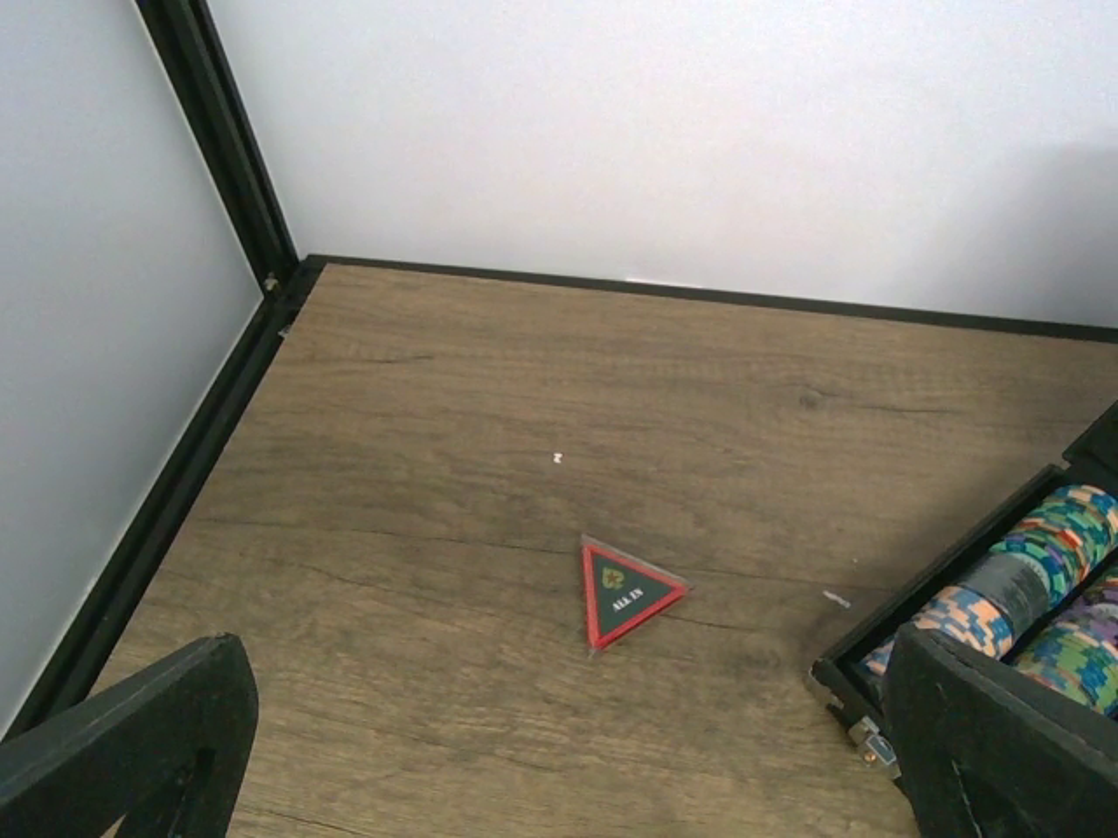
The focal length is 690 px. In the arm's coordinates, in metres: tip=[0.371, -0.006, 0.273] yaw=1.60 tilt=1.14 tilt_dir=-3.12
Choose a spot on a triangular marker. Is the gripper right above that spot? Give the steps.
Triangular marker: pixel (631, 589)
Where the gripper would land: below the picture
Error right in the picture ≈ 0.037 m
Error up in the picture ≈ 0.141 m
Picture right, in the arm's axes = (cos(yaw), sin(yaw)) = (cos(1.60), sin(1.60)) = (-0.029, 1.000)
Picture up, in the arm's axes = (-sin(yaw), cos(yaw)) = (-1.000, -0.029)
Move = error right * picture right + error up * picture up = 0.037 * (-0.029, 1.000) + 0.141 * (-1.000, -0.029) = (-0.142, 0.033) m
New position = tip + move = (0.371, -0.006) + (-0.142, 0.033) = (0.229, 0.027) m
Length of the move = sqrt((-0.142)^2 + 0.033^2) = 0.146 m
Lined up (within 0.02 m)? 0.146 >= 0.02, so no
